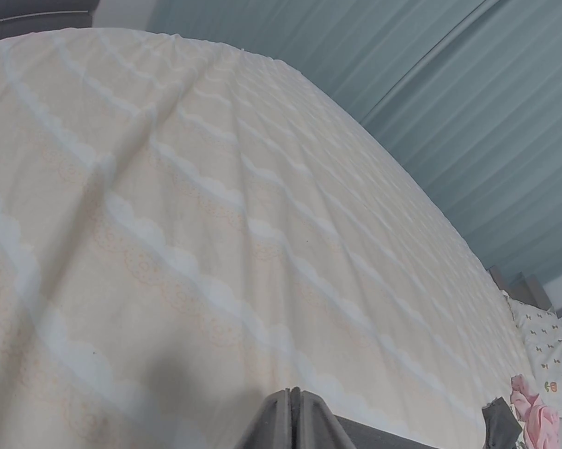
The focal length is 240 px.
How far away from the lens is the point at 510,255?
47.26 inches

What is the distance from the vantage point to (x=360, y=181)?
44.8cm

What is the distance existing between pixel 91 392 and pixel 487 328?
0.754 m

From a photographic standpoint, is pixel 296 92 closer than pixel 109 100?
No

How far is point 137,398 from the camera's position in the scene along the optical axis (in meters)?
0.081

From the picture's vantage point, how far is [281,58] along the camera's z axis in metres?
1.349

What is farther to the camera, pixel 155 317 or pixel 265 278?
pixel 265 278

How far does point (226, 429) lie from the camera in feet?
0.294

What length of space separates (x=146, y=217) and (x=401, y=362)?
10.03 inches

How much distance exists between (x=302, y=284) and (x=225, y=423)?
4.51 inches

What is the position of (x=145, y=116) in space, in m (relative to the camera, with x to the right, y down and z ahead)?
(-0.133, -0.111, 0.218)

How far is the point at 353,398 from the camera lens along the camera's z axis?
0.140 metres

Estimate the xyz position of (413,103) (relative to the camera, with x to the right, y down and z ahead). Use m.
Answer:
(0.700, -0.688, 1.164)

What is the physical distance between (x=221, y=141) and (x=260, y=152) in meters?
0.051

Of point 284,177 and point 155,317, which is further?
point 284,177

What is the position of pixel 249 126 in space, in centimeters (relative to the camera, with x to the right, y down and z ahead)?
(-4.4, -13.7, 33.0)

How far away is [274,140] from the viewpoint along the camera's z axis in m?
0.344

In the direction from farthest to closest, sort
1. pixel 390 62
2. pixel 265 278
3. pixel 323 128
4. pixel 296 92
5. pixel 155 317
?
pixel 390 62, pixel 296 92, pixel 323 128, pixel 265 278, pixel 155 317

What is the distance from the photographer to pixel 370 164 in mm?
601

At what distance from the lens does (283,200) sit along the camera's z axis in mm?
246

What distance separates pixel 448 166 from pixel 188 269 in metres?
1.517

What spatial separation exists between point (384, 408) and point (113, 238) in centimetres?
23.1

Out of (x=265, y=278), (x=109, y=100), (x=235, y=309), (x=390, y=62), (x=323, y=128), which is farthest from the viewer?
(x=390, y=62)
